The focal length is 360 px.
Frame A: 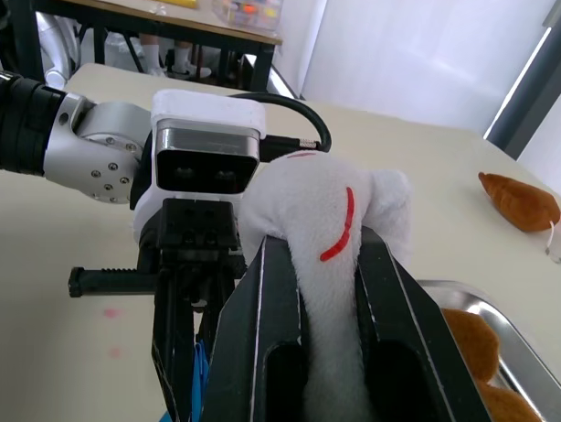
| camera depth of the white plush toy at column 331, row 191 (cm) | 8.0 |
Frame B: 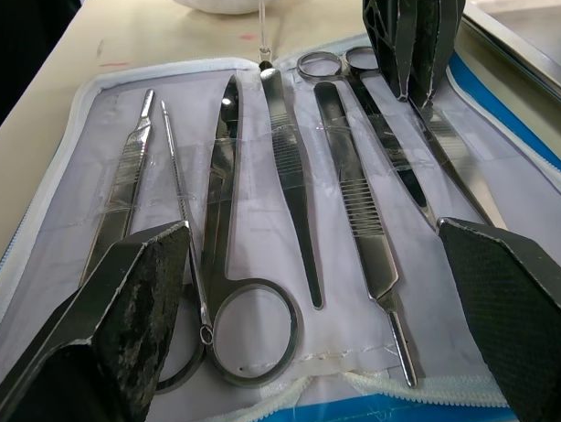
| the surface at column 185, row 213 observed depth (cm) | 12.0 |
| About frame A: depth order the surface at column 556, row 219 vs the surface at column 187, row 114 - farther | surface at column 556, row 219 |
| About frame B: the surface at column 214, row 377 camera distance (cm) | 8.7 |
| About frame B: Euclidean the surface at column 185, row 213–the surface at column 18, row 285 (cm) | 5.3 |
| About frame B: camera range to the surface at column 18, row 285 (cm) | 10.6 |
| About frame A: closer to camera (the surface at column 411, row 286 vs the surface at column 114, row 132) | surface at column 411, row 286 |
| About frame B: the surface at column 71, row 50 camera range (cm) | 22.7 |
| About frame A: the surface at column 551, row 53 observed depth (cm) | 84.1 |
